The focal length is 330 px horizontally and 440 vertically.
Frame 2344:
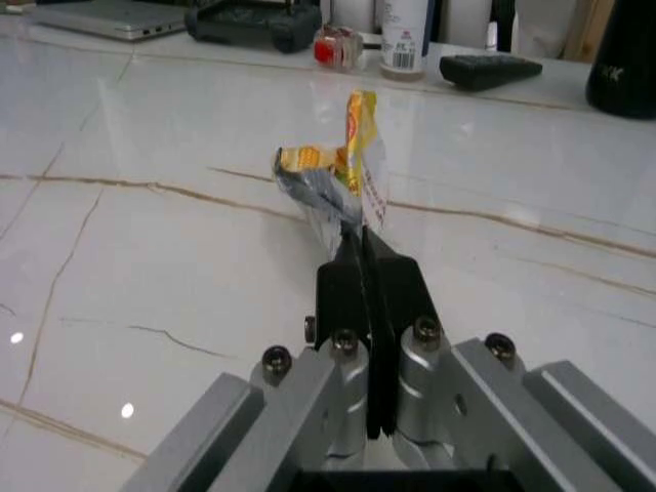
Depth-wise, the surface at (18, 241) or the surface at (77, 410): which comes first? the surface at (77, 410)
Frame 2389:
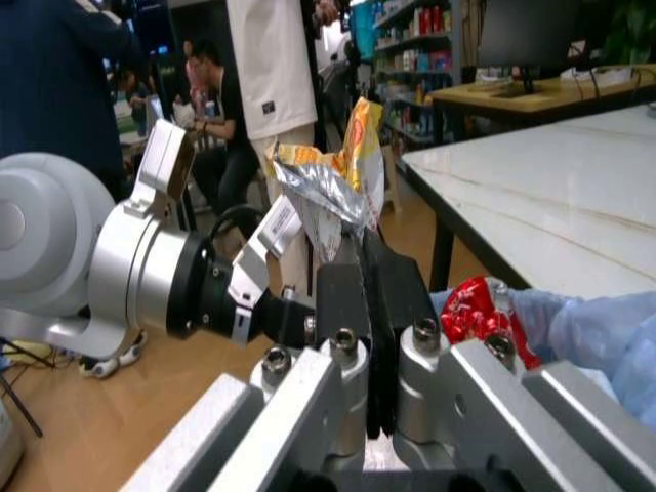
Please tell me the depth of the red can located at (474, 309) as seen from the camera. approximately 21.0 centimeters
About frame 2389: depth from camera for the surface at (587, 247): approximately 37.8 centimeters
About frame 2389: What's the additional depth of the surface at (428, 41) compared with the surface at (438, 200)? approximately 238.9 centimeters
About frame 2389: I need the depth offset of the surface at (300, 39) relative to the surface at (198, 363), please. approximately -50.2 centimeters
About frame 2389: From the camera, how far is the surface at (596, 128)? approximately 74.9 centimeters
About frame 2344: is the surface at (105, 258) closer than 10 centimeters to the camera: no
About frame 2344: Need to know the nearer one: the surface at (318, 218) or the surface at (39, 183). the surface at (318, 218)
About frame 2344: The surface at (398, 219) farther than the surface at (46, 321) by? approximately 5.2 centimeters
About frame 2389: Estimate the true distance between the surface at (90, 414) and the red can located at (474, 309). approximately 186.0 centimeters
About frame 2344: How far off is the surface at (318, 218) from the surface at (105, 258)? approximately 11.1 centimeters
